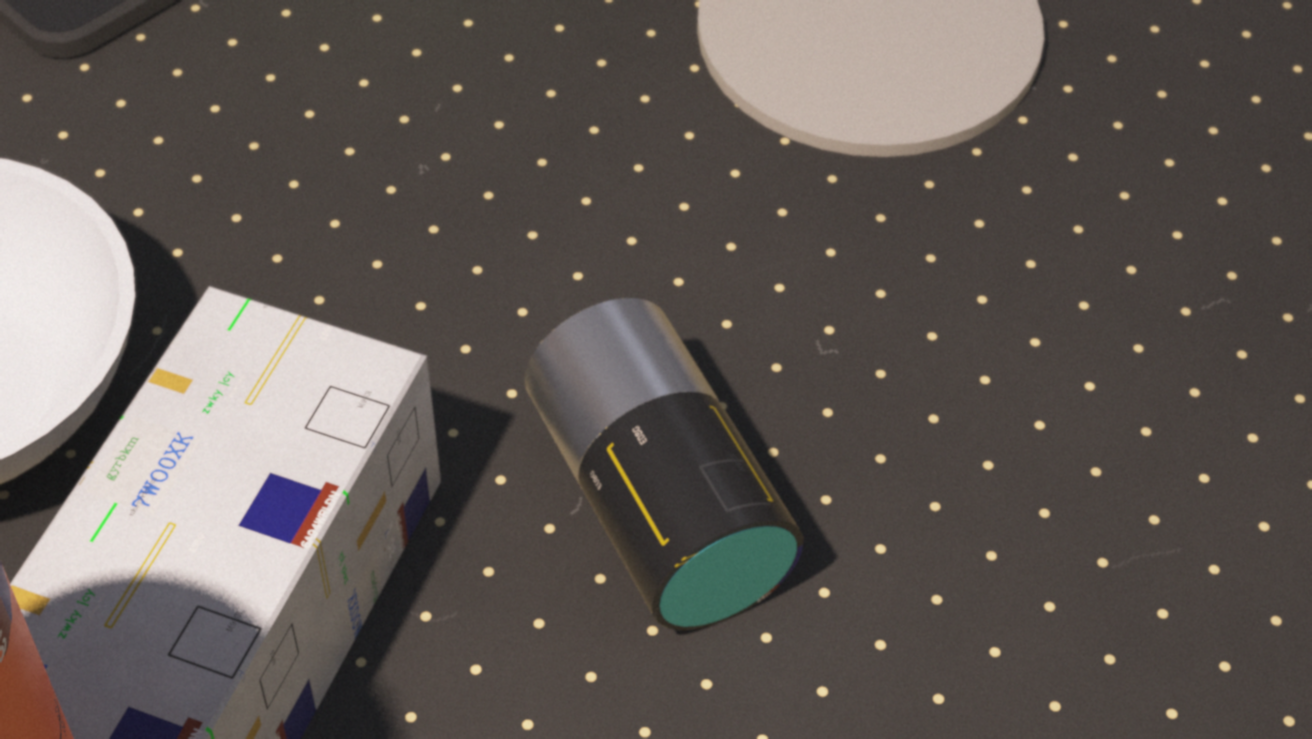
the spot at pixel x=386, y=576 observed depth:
438 mm
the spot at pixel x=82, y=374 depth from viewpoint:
459 mm
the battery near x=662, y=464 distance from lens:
419 mm
